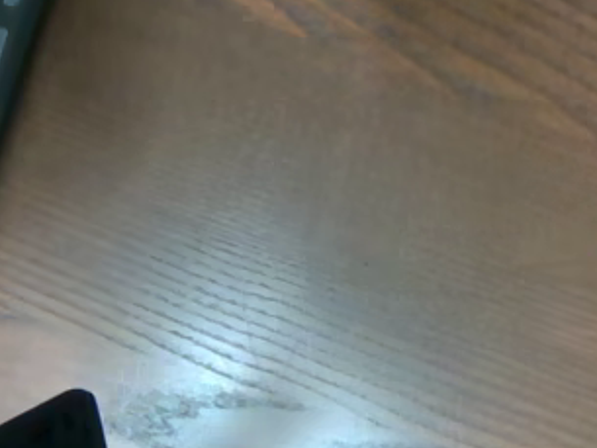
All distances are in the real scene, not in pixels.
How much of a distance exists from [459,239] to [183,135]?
0.505 ft

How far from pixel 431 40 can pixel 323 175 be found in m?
0.090

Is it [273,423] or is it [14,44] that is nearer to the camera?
[14,44]

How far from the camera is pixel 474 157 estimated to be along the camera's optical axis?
32.7cm

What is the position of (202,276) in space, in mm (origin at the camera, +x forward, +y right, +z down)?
(349, -48, 28)

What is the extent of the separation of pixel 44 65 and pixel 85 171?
0.056 meters

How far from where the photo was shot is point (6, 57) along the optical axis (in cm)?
32.3

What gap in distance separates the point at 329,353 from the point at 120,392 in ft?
0.373

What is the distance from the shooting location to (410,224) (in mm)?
335

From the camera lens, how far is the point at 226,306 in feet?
1.149

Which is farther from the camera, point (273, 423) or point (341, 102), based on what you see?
point (273, 423)

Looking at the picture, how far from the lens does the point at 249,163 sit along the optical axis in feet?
1.112

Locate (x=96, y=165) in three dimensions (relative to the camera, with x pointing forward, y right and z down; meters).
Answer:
(0.347, -0.101, -0.031)

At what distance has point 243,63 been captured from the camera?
333mm

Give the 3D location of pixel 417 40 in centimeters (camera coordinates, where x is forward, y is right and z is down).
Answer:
(32.2, 6.2, -9.6)

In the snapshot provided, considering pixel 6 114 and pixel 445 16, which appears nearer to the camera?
pixel 445 16

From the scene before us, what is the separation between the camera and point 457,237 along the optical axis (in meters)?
0.333

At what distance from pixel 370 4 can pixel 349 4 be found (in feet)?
0.036

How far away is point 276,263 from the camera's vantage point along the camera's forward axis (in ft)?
1.130

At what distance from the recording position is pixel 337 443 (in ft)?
1.162

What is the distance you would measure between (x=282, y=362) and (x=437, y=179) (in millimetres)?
129
